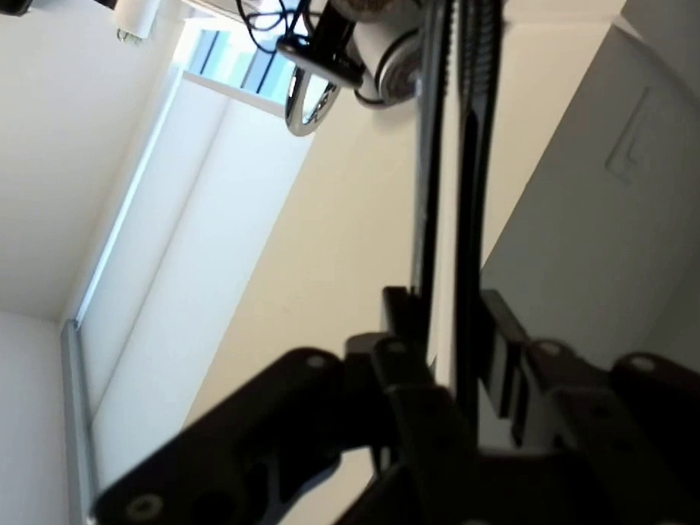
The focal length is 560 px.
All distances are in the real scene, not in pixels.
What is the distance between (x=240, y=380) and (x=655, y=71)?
907mm

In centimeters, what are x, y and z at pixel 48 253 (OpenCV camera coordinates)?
(-165.5, -5.2, 302.6)

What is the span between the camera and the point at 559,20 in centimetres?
71.5

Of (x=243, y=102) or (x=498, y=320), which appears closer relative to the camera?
(x=498, y=320)

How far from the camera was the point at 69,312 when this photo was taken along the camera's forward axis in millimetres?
3068

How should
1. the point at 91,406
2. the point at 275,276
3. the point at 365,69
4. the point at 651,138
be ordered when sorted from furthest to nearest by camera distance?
the point at 91,406, the point at 275,276, the point at 651,138, the point at 365,69

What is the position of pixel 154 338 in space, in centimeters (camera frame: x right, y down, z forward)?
(-65.7, 25.6, 185.2)

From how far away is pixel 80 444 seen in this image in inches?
82.02

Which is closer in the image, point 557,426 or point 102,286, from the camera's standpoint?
point 557,426

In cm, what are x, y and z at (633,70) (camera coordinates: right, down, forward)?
(35.9, -24.3, 71.4)

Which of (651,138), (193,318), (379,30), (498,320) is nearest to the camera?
(498,320)

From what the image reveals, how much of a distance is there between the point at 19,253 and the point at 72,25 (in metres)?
1.220

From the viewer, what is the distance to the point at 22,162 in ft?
9.200

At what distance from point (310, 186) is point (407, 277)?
1.344 ft

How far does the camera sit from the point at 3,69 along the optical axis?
2618 millimetres

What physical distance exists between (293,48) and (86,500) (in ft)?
6.308

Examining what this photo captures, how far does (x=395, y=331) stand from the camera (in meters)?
0.140

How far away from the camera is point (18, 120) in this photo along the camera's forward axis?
2727 millimetres

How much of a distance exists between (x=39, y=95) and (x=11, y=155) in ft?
1.092

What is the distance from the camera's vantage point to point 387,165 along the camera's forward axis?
0.949 metres

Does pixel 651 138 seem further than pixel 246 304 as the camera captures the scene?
No

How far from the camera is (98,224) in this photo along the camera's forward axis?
306.4cm

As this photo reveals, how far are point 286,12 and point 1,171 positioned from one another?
9.720ft
